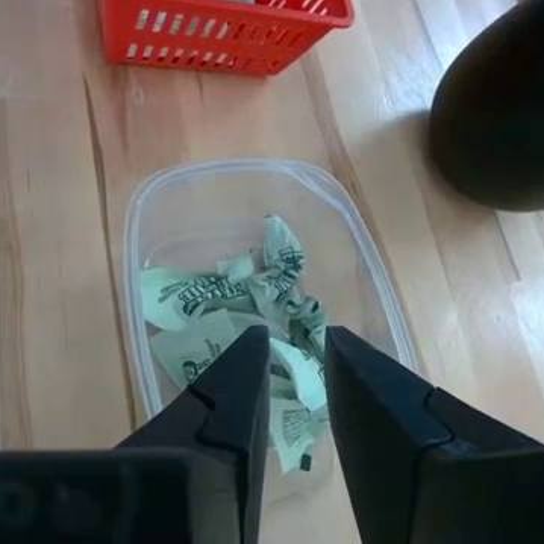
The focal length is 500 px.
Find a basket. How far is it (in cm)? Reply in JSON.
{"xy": [221, 35], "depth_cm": 21.7}
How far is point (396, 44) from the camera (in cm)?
31.4
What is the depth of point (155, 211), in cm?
21.7
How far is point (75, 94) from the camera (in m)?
0.22
